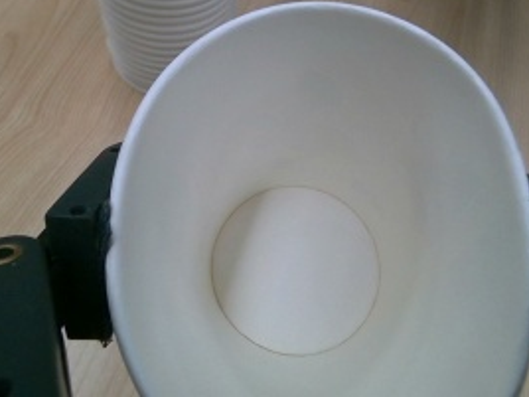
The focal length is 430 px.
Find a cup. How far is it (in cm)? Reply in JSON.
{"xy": [324, 220], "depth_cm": 12.6}
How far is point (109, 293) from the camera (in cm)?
6.9
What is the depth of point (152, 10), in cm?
19.3
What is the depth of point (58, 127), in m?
0.235
